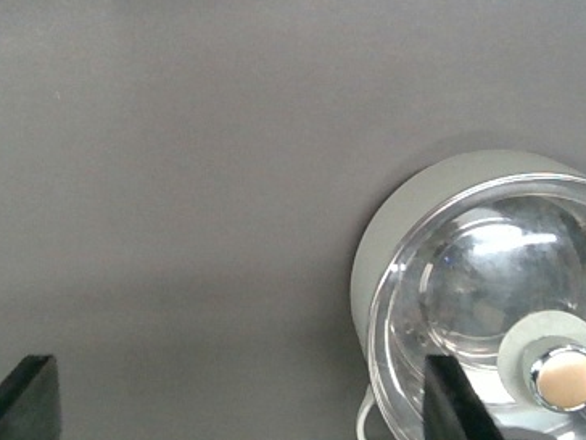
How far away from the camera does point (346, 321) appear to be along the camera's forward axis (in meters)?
0.60

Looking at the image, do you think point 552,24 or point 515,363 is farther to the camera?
point 552,24

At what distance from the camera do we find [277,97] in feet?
1.82

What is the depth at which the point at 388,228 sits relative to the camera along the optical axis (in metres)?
0.50

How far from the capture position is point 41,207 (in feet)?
1.89

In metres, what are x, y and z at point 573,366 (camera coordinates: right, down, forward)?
(0.175, 0.090, 0.403)

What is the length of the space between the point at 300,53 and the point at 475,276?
0.24 meters

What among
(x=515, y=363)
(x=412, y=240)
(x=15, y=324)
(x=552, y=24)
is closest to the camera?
(x=515, y=363)

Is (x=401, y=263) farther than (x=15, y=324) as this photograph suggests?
No

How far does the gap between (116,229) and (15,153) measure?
11.7 centimetres

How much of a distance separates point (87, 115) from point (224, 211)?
154 millimetres

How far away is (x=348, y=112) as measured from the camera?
1.829 feet

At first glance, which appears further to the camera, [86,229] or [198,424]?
[198,424]

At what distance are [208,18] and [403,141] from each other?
207 mm

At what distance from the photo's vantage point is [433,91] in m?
0.55

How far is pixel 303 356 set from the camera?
603 mm

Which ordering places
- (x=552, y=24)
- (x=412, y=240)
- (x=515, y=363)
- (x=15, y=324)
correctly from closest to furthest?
1. (x=515, y=363)
2. (x=412, y=240)
3. (x=552, y=24)
4. (x=15, y=324)

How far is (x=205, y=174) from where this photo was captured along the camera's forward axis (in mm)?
569

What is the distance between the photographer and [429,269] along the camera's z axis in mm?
538

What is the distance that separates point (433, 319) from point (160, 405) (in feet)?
0.89

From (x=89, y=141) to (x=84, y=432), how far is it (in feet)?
0.93

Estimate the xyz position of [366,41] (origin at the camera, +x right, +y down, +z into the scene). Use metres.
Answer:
(0.065, -0.159, 0.545)

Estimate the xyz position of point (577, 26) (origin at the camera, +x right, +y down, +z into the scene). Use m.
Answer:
(0.251, -0.171, 0.542)
